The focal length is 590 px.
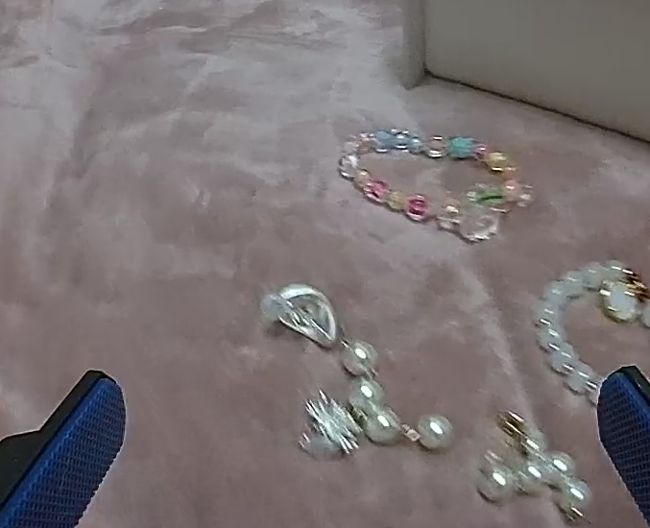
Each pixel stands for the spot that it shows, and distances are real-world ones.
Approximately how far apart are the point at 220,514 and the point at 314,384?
5.5cm

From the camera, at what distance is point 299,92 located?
305 mm

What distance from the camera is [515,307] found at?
22.4 centimetres

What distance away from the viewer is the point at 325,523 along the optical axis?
16.9 cm

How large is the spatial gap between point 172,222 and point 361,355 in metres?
0.101

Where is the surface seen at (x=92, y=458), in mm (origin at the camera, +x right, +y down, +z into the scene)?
(-42, 36, 98)

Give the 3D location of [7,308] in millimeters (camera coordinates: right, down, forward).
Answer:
(-134, 21, 223)

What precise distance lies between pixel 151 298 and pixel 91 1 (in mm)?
304

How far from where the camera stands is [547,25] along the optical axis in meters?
0.260

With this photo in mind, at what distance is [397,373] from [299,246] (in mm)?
67

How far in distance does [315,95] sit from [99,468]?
0.243 meters

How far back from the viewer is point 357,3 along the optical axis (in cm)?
38.7

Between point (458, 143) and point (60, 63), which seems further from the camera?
point (60, 63)

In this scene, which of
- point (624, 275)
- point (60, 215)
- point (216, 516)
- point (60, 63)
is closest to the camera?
point (216, 516)

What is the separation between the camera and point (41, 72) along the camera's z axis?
1.067ft

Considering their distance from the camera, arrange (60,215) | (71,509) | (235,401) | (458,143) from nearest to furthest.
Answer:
(71,509) → (235,401) → (60,215) → (458,143)

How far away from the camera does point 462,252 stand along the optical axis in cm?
24.1

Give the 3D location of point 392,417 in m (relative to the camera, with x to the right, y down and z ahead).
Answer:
(0.022, 0.051, 0.189)

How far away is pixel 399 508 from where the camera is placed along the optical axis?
17.3 centimetres

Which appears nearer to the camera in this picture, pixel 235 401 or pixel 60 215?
pixel 235 401

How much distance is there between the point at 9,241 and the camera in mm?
243

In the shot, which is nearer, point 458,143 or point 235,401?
point 235,401

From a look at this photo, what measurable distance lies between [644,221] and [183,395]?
0.210m
